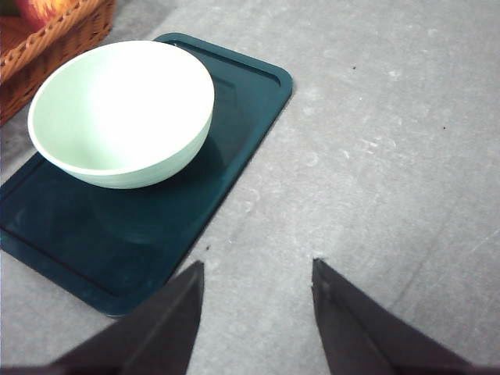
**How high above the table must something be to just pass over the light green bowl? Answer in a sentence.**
Measured up from the table, the highest point of the light green bowl is at 63 millimetres.

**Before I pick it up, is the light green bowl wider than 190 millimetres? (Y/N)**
N.

